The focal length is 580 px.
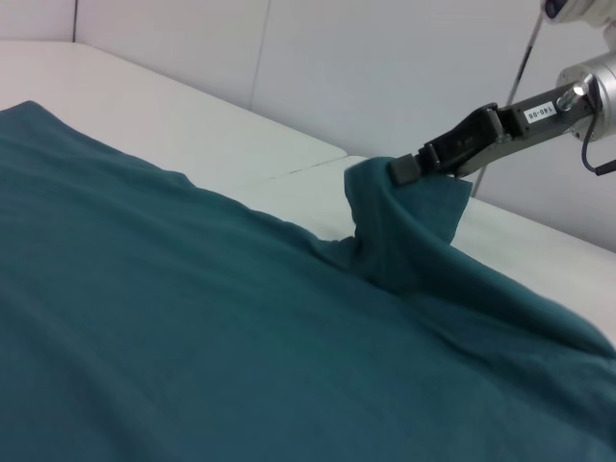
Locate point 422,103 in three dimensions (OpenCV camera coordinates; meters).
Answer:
(0.166, -0.182, 0.814)

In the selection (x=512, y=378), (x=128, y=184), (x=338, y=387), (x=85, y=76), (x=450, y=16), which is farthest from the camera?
(x=85, y=76)

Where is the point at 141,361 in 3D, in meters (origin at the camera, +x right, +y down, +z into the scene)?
(-0.092, 0.073, 0.339)

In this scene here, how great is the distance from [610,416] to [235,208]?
34.7 centimetres

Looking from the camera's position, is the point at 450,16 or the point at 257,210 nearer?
the point at 257,210

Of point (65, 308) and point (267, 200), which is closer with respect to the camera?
point (65, 308)

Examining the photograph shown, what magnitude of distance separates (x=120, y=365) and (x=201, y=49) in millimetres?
744

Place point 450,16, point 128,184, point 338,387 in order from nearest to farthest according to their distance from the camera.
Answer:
point 338,387, point 128,184, point 450,16

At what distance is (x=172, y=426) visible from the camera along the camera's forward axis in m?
0.298

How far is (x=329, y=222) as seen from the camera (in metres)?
0.598

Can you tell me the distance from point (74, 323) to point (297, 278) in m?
0.176

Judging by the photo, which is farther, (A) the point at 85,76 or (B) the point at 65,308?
(A) the point at 85,76

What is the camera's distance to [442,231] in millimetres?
480

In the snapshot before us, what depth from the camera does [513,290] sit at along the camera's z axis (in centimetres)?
44.3

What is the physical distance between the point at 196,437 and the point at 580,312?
399mm

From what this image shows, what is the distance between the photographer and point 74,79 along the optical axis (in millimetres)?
859

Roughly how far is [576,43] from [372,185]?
0.403 meters

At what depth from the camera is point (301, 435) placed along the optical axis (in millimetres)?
316

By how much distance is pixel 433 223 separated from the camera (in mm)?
478

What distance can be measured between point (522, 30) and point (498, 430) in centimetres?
54.9

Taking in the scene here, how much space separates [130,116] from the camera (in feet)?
2.489

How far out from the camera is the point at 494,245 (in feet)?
2.147

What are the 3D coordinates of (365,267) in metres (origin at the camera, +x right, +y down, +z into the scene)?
(0.054, 0.027, 0.494)
